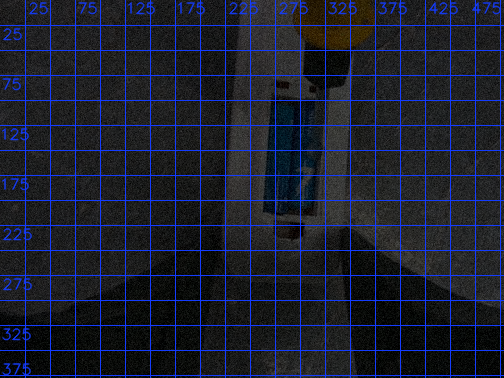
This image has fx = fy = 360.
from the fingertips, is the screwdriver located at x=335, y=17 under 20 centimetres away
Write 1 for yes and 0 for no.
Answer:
1
